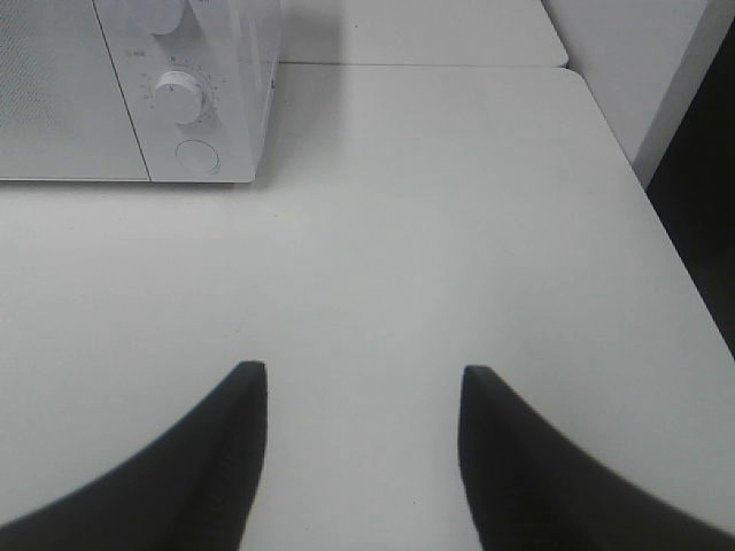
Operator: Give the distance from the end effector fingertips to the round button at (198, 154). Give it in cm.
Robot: About 40.7 cm straight-line.
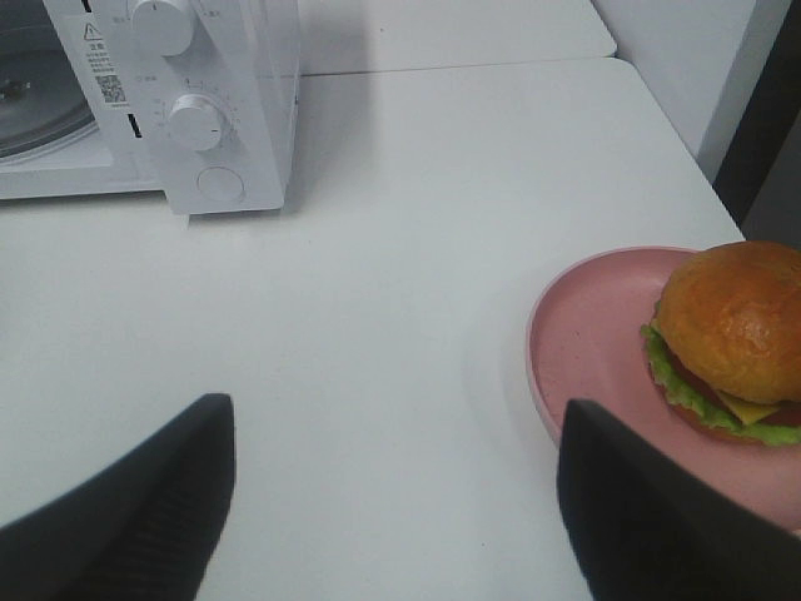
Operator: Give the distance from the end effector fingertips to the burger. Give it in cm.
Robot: About 27.9 cm straight-line.
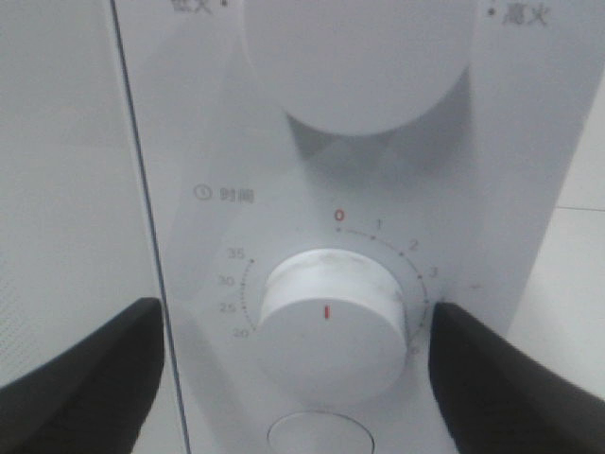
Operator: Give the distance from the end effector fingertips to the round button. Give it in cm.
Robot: About 5.3 cm straight-line.
